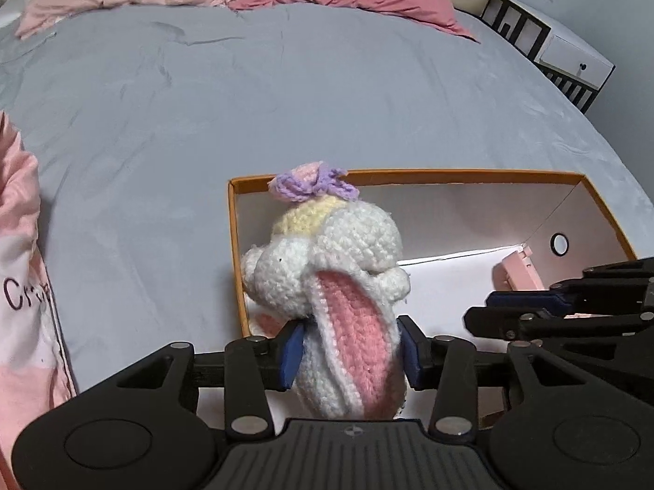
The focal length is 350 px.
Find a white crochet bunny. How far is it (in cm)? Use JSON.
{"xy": [328, 263], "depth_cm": 12.1}
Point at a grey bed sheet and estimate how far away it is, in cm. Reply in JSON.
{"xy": [139, 108], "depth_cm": 36.4}
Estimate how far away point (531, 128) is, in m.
0.575
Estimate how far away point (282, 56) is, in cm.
50.6
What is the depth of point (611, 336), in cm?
11.4
